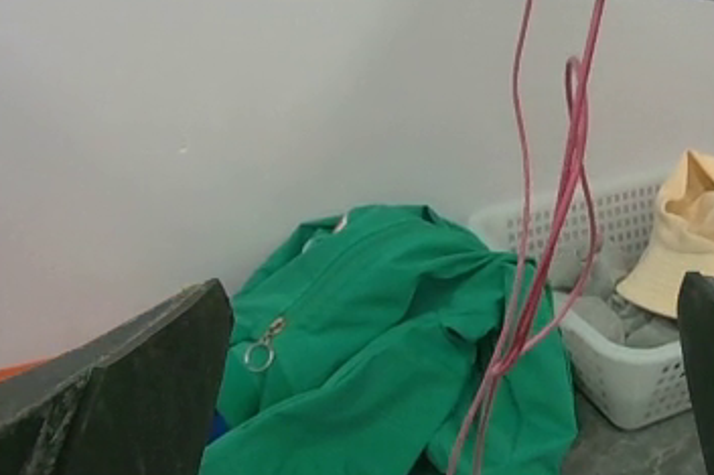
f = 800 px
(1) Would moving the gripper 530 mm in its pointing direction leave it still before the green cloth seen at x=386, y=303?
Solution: no
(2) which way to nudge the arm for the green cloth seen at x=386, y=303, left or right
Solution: left
